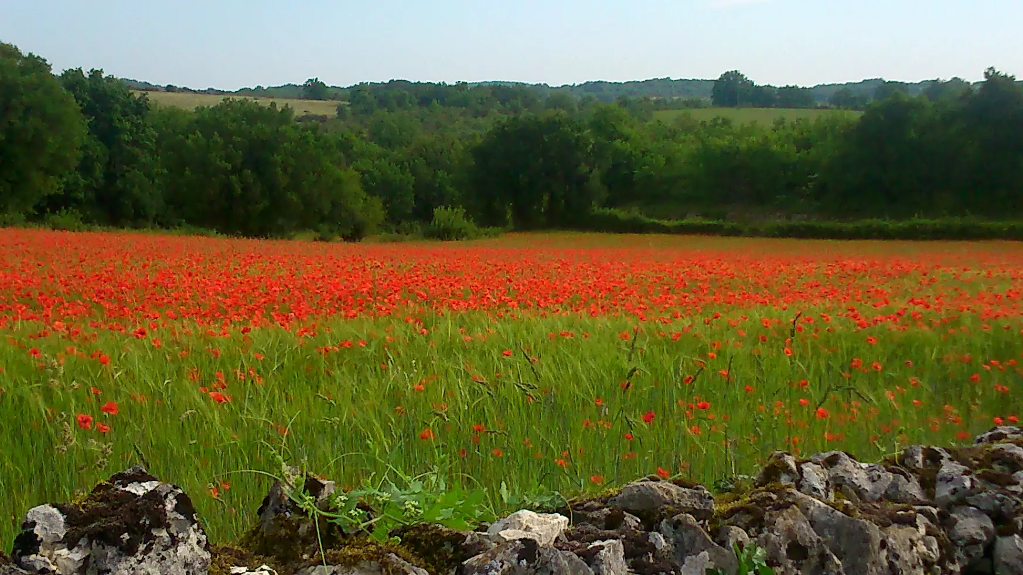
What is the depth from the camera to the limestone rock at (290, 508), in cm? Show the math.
Opposite edges: (309, 475), (269, 534)
True span across the view ≈ 16.8 cm
Span in pixels = √((309 - 269)² + (534 - 475)²) = 71 px
Focal length ≈ 740 px
Distance from the camera = focal length · true span / span in pixels = 740 · 16.8 / 71 = 175.1 cm
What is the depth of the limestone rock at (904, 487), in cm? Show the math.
Opposite edges: (886, 489), (928, 501)
True span across the view ≈ 13.0 cm
Span in pixels = √((928 - 886)² + (501 - 489)²) = 44 px
Distance from the camera = focal length · true span / span in pixels = 740 · 13.0 / 44 = 218.6 cm
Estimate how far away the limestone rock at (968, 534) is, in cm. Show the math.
Opposite edges: (964, 505), (964, 570)
True span across the view ≈ 18.5 cm
Span in pixels = 570 - 505 = 65 px
Distance from the camera = focal length · true span / span in pixels = 740 · 18.5 / 65 = 210.6 cm
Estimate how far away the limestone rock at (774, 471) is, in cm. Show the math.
Opposite edges: (756, 476), (799, 476)
True span across the view ≈ 12.6 cm
Span in pixels = 799 - 756 = 43 px
Distance from the camera = focal length · true span / span in pixels = 740 · 12.6 / 43 = 216.8 cm
